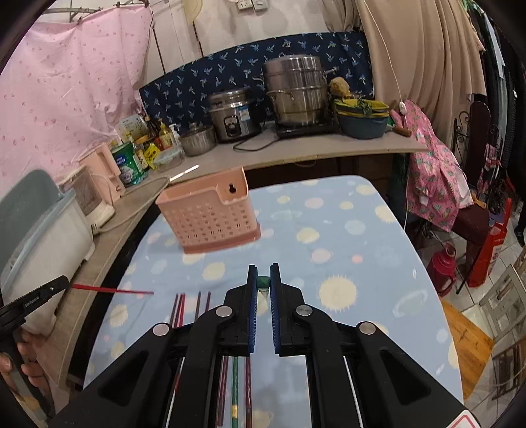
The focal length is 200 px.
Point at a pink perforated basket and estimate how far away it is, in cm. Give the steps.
Position in the image: (210, 216)
Edge pixels: (197, 177), (217, 250)
Span in the image = sqrt((217 - 197)^2 + (250 - 177)^2) = 76 px
Actual span ≈ 16.1 cm
Distance from the camera = focal length * actual span / span in the image = 200 * 16.1 / 76 = 42.4 cm
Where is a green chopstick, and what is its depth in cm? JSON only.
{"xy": [263, 281], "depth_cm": 11.9}
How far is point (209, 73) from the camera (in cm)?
92.1
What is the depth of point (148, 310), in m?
0.335
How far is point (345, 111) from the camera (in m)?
0.669
